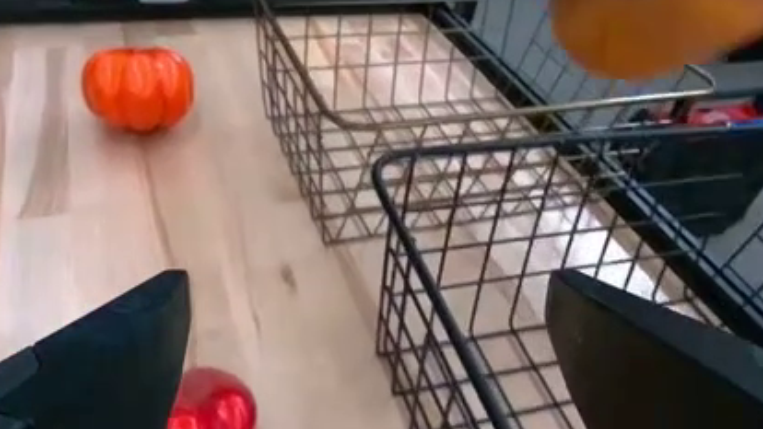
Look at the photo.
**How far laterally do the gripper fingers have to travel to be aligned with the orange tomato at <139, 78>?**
Probably 14.8 centimetres left.

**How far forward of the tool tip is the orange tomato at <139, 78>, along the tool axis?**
Approx. 34.3 centimetres.

